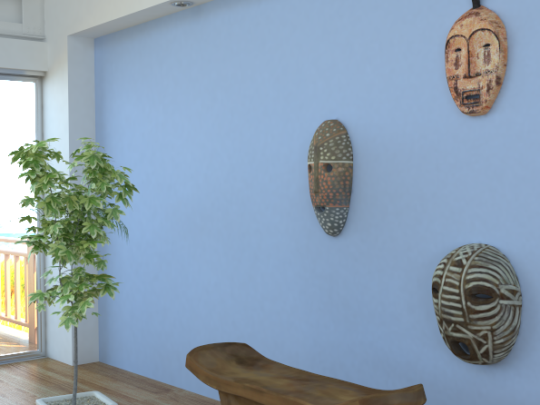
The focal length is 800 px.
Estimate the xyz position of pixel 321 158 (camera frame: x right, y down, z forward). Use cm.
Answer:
(23, -20, 364)

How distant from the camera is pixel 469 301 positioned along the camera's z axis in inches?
118

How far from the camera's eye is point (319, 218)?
3.71 metres

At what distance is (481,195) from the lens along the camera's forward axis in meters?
3.14

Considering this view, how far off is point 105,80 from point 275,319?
7.16ft

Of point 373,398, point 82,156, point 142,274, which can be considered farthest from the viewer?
point 142,274

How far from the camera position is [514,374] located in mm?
3054

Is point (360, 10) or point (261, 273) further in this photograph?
point (261, 273)

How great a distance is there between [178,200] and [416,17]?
1.92m

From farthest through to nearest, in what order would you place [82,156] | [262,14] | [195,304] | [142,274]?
[142,274] > [195,304] > [262,14] > [82,156]

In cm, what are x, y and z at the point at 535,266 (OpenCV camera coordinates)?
(96, 23, 297)

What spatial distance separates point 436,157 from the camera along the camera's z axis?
329 cm

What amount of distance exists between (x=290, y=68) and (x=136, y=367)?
2.26 meters

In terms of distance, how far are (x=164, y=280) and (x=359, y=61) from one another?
1.95 meters

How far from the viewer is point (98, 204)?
340 centimetres

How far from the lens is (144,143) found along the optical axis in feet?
16.3

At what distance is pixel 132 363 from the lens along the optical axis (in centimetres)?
512

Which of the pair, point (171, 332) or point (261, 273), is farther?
point (171, 332)

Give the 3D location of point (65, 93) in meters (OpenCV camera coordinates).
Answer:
(-1.37, -0.73, 5.32)

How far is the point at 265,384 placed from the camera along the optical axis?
3.01 m

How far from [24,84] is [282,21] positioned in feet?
7.78

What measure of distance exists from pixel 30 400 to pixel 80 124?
72.9 inches
